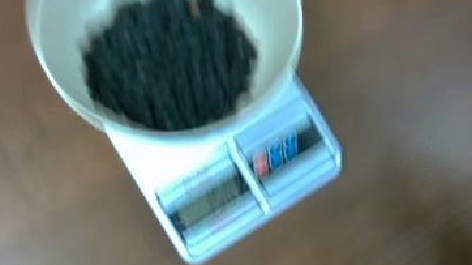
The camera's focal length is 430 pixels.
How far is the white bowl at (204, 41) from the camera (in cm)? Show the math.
Actual size ≈ 16.4 cm
Edges: (31, 41), (300, 41)
Size in pixels = 300 - 31 = 269 px
Distance = focal length × actual size / size in pixels = 430 × 16.4 / 269 = 26.2 cm
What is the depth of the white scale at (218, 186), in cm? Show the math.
Actual size ≈ 15.4 cm
Edges: (146, 199), (311, 99)
Size in pixels = √((311 - 146)² + (199 - 99)²) = 193 px
Distance = focal length × actual size / size in pixels = 430 × 15.4 / 193 = 34.3 cm
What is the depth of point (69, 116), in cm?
34.9
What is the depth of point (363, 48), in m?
0.38
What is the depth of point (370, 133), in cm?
36.8
